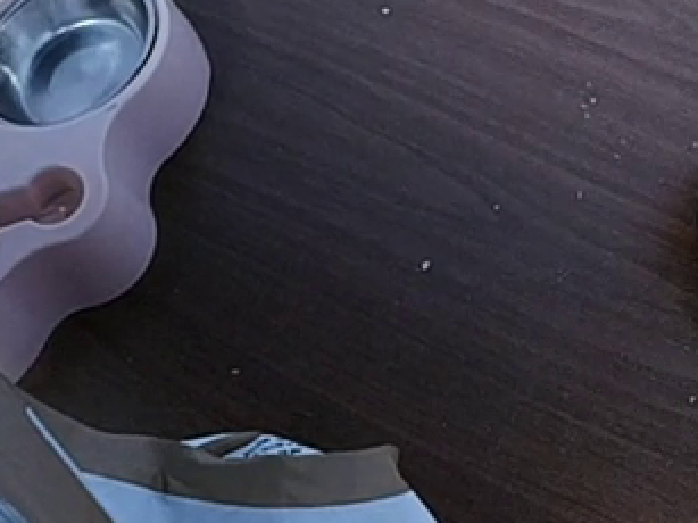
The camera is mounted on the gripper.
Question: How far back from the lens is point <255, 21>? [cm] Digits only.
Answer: 47.9

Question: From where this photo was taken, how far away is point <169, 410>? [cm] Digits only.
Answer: 37.3

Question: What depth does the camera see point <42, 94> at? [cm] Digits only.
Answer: 44.6

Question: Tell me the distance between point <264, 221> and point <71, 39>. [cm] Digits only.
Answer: 18.1

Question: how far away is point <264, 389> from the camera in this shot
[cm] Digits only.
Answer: 37.8

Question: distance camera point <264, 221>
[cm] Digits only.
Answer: 41.7

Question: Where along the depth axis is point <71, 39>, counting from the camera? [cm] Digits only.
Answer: 45.6

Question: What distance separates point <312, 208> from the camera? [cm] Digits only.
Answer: 42.0

